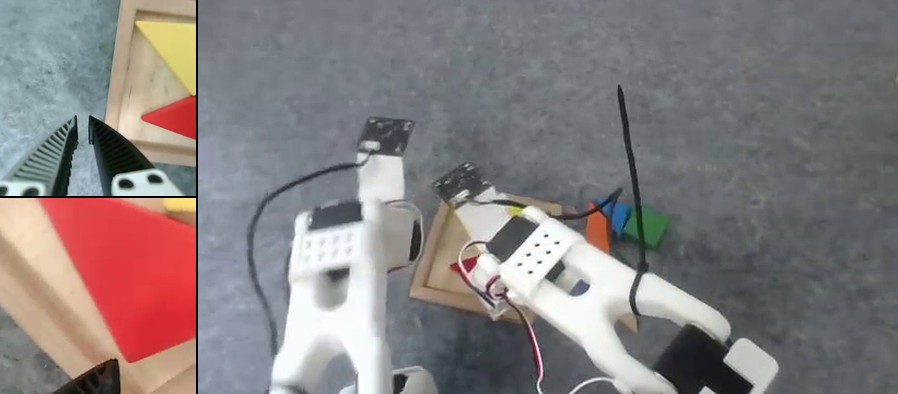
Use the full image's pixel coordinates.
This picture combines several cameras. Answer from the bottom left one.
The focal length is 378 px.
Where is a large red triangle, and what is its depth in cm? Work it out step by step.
Location: (158, 270)
Edges: (124, 358), (177, 221)
Span in pixels = sqrt((177 - 124)^2 + (358 - 221)^2) = 147 px
Real span ≈ 4.8 cm
Distance = focal length * real span / span in pixels = 378 * 4.8 / 147 = 12.3 cm
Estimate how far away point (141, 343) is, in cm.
12.5
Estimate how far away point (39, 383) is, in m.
0.14
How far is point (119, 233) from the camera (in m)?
0.11
